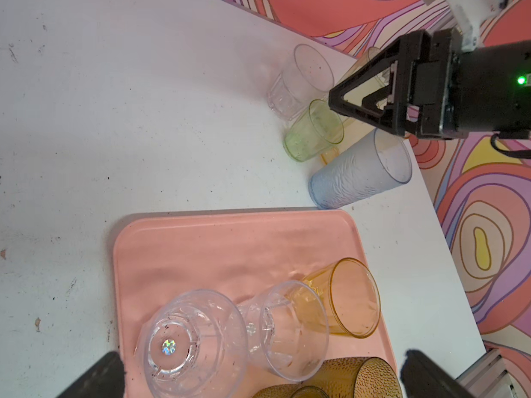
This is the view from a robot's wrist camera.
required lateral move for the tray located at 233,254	left
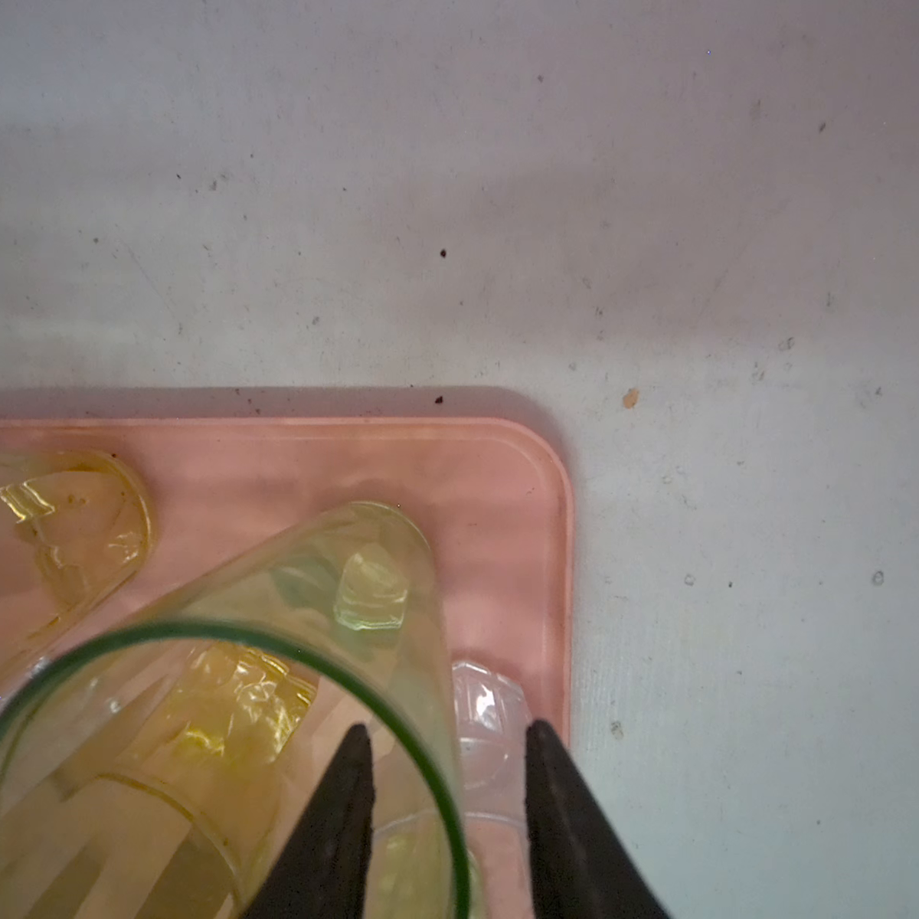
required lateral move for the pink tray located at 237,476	left
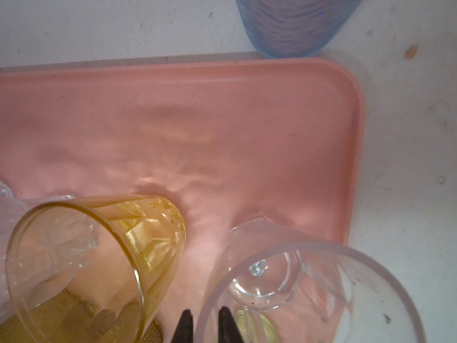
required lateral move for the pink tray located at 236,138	right
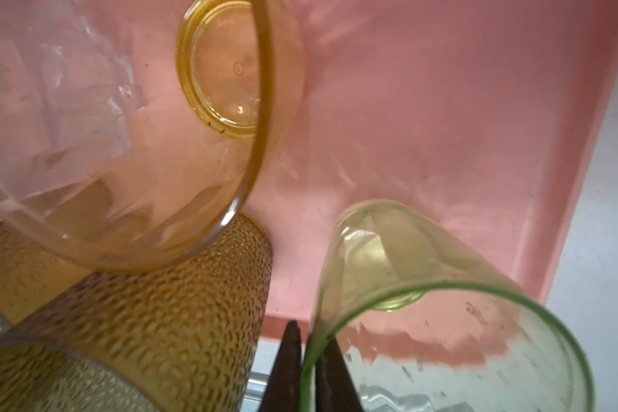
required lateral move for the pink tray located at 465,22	right
